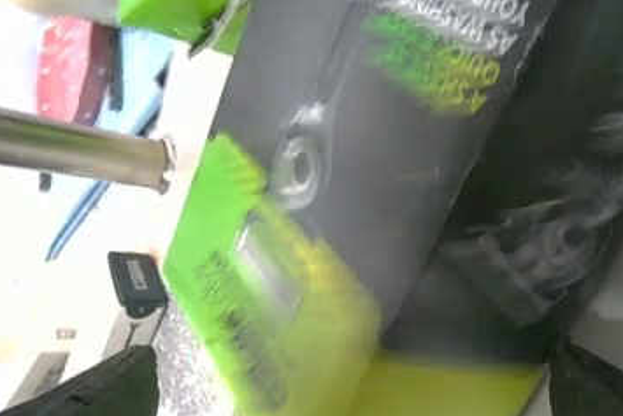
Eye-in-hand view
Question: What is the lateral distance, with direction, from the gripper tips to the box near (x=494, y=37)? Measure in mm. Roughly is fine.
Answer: right: 23 mm

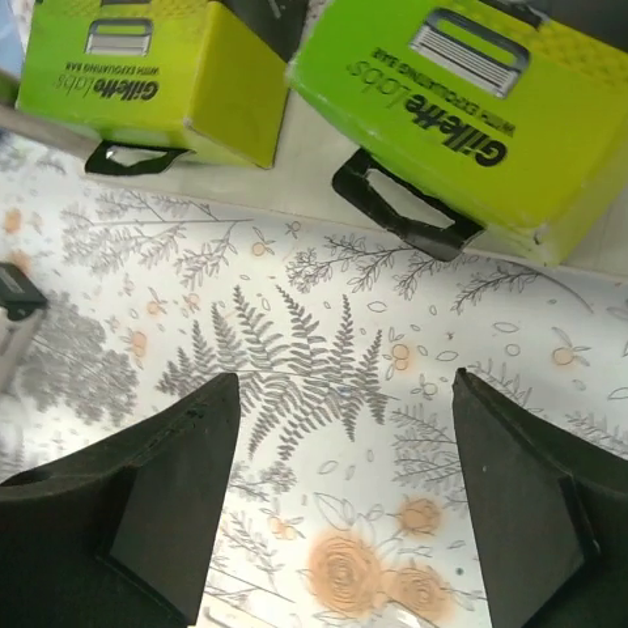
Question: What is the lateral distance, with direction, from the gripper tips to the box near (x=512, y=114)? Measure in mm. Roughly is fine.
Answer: right: 43 mm

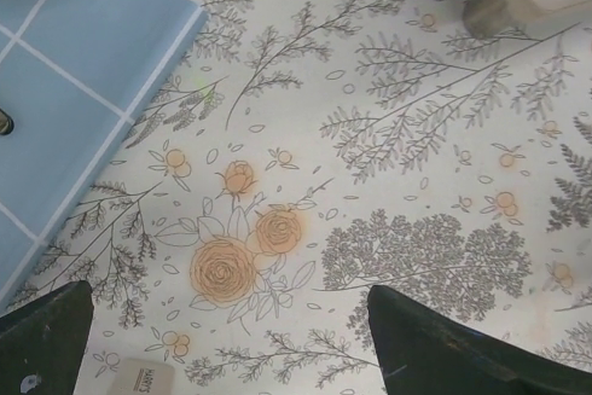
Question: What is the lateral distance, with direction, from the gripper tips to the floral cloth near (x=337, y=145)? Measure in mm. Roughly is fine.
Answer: right: 62 mm

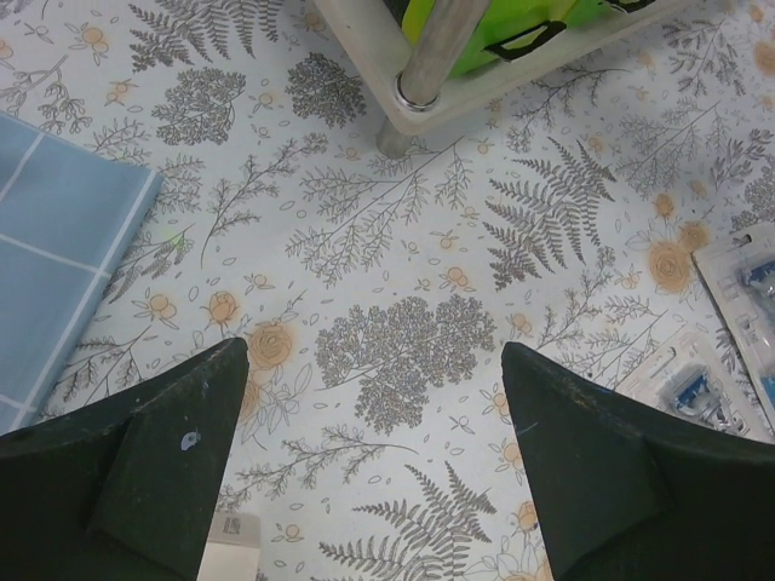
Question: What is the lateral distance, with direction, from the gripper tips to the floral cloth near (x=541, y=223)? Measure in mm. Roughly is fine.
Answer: right: 130 mm

